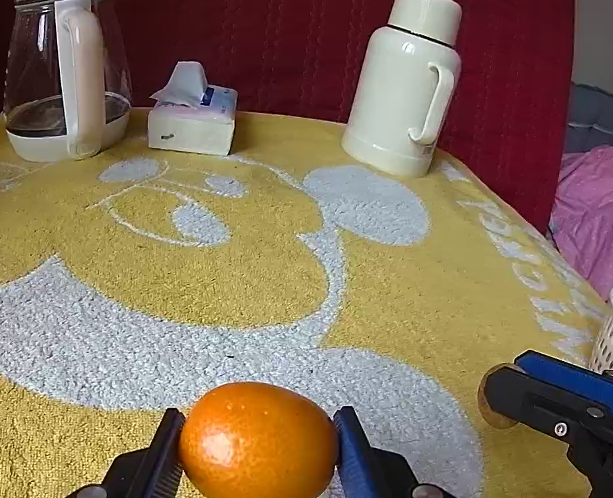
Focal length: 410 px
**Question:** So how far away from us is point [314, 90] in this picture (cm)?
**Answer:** 95.9

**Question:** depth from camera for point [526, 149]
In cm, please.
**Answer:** 113.6

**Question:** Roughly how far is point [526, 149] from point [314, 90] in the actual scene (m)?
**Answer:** 0.693

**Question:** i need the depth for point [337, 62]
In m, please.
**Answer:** 0.945

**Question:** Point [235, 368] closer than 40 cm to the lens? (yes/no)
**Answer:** Yes

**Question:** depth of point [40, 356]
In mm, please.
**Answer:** 184

